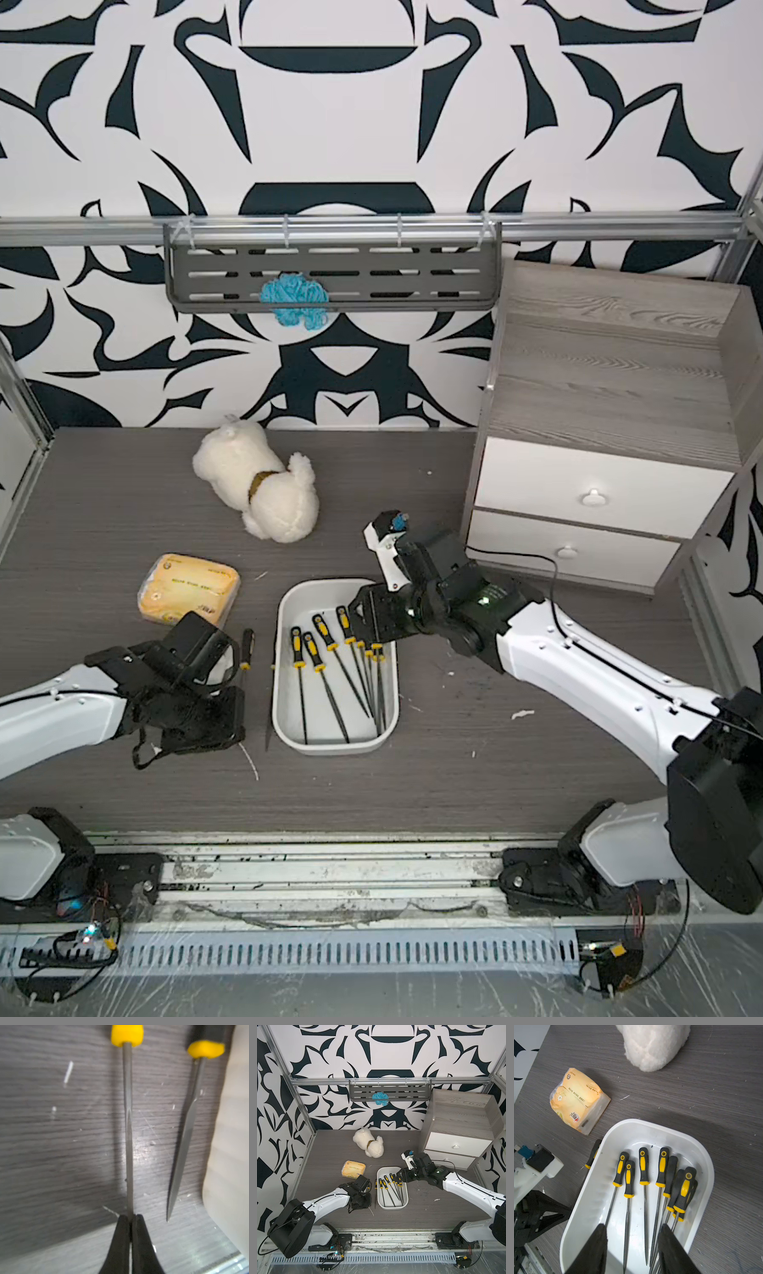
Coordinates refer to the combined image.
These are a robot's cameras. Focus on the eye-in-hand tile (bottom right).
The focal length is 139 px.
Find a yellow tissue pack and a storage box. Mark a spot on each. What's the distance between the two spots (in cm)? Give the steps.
Yellow tissue pack: pixel (576, 1100), depth ≈ 30.2 cm
Storage box: pixel (708, 1180), depth ≈ 15.5 cm
Gap across the image ≈ 24.6 cm
Depth gap = 30.2 - 15.5 = 14.7 cm
Straight-line distance = sqrt(gap across the image^2 + depth gap^2) = sqrt(24.6^2 + 14.7^2) = 28.7 cm
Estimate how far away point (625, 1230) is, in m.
0.241
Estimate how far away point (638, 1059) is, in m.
0.235
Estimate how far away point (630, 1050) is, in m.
0.232
